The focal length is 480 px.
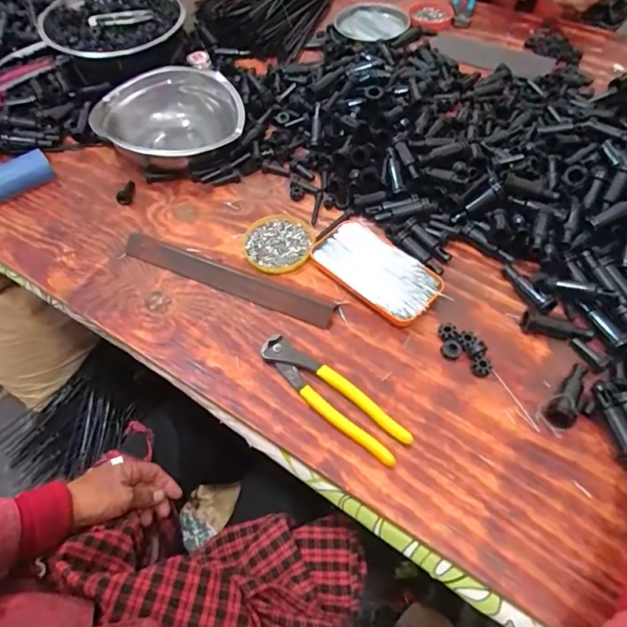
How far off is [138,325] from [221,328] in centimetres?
9.3

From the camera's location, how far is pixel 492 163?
0.603 m

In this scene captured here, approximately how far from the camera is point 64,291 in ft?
1.799

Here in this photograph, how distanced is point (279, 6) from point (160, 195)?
464 mm

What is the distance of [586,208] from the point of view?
564mm

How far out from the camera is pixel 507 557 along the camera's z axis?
1.315 feet

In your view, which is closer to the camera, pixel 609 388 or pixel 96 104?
pixel 609 388

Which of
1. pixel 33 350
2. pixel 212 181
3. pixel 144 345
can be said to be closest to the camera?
pixel 144 345

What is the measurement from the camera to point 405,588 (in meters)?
1.060

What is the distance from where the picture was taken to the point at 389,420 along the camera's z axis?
0.450 meters

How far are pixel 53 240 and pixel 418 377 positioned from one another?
0.475 m

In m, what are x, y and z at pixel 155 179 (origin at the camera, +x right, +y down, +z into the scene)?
(-0.218, -0.186, 0.641)

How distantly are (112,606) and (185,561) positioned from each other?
2.87 inches

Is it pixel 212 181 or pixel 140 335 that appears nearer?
pixel 140 335

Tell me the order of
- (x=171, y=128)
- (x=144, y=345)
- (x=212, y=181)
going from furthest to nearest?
(x=171, y=128)
(x=212, y=181)
(x=144, y=345)

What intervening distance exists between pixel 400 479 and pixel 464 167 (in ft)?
1.216

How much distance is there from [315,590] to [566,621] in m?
0.273

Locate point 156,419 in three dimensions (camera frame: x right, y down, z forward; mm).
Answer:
(-255, 171, 781)

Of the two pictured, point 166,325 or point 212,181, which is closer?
point 166,325

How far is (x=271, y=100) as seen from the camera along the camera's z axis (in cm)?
70.2

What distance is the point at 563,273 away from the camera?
53.2 centimetres

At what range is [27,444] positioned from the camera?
1091mm

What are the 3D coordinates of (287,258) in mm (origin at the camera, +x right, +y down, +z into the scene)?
(-31, -67, 568)
